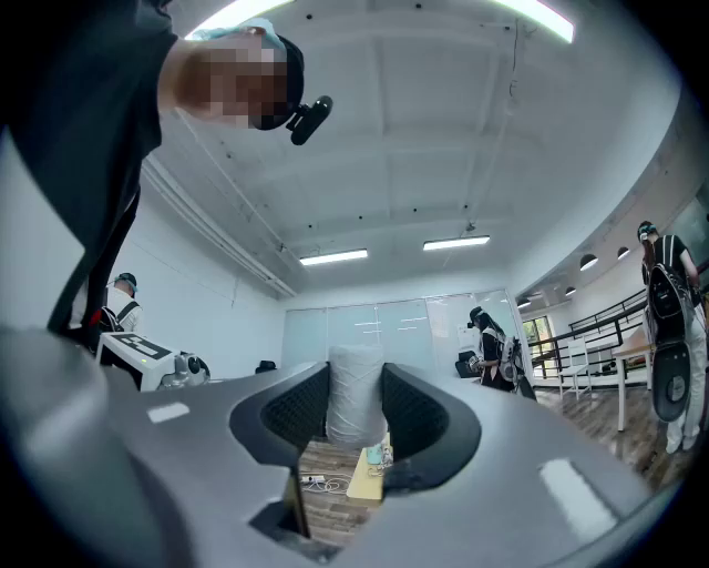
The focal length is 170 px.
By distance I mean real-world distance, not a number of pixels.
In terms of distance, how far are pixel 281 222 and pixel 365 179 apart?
1.771 m

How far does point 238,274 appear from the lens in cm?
270.2

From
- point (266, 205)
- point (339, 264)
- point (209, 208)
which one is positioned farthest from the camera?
point (339, 264)

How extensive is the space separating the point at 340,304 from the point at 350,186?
89.73 inches

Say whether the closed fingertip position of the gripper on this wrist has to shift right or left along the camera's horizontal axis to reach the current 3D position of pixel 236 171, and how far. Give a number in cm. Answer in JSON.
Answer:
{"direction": "left", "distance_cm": 184.3}

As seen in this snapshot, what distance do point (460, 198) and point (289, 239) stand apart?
3.349 m

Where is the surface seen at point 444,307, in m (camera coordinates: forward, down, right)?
(3.042, 0.547, 1.715)

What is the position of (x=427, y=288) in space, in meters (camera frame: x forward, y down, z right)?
(3.280, 0.182, 1.428)

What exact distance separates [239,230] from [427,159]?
10.975ft

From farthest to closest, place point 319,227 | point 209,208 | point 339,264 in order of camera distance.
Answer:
point 339,264 → point 319,227 → point 209,208

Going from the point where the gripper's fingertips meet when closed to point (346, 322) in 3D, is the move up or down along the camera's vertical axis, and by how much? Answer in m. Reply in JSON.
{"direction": "down", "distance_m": 0.802}

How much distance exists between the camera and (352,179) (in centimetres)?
230.0

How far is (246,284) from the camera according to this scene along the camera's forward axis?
2872 millimetres

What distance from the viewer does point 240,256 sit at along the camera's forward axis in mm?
2248

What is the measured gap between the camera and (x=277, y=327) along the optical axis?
3.434 metres

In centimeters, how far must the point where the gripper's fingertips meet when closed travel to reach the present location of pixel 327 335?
338.4

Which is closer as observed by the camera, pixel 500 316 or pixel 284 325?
pixel 500 316

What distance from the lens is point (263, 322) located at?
3.146 m

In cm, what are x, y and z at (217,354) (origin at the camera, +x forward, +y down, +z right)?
(200.3, 115.3, -217.4)

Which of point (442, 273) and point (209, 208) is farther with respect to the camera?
point (442, 273)

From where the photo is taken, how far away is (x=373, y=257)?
3822 millimetres

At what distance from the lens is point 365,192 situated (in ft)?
8.266

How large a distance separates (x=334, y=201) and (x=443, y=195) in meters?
1.900

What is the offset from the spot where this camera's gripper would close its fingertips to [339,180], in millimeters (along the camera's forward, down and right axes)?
(2196, -1572, -271)

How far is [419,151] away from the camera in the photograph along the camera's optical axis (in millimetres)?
1834

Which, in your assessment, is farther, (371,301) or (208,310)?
(371,301)

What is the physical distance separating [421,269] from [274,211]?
3179 mm
